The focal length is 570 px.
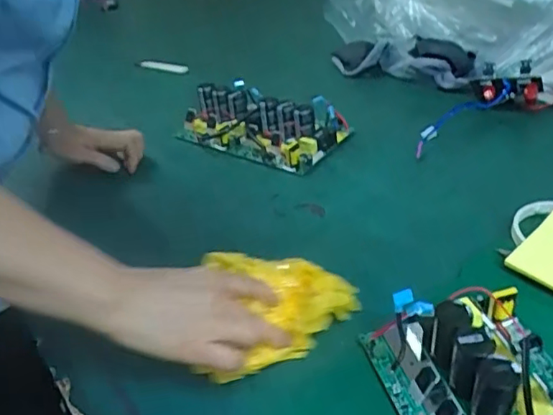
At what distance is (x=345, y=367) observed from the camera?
483 millimetres

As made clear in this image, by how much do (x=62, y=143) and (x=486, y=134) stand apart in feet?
1.886

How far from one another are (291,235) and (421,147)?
231mm

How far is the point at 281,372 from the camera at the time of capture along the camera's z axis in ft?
1.600

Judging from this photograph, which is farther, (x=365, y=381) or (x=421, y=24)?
(x=421, y=24)

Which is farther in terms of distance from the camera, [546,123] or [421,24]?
[421,24]

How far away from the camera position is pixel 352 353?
493 millimetres

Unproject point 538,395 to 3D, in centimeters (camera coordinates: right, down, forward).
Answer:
(20.0, 14.4, 43.3)

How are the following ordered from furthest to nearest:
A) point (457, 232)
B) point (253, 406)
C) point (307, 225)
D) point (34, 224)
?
point (307, 225) → point (457, 232) → point (253, 406) → point (34, 224)

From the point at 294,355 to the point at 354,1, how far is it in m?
0.890

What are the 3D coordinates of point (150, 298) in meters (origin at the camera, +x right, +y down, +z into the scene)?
(-0.095, 0.069, 0.430)

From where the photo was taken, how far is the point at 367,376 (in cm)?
46.8

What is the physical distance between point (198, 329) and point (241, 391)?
0.073 meters

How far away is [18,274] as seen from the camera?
1.283ft

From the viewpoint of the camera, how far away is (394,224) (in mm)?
645

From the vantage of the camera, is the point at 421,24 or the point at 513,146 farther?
the point at 421,24

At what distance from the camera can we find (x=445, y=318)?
45.9 cm

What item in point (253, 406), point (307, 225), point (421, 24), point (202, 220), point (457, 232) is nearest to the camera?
point (253, 406)

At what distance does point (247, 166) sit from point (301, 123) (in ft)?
0.328

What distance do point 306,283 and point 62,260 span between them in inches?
8.76

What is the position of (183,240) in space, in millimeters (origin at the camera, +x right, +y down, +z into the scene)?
(-141, 51, 861)

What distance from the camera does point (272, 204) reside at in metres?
0.712

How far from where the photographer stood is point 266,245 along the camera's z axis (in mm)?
695
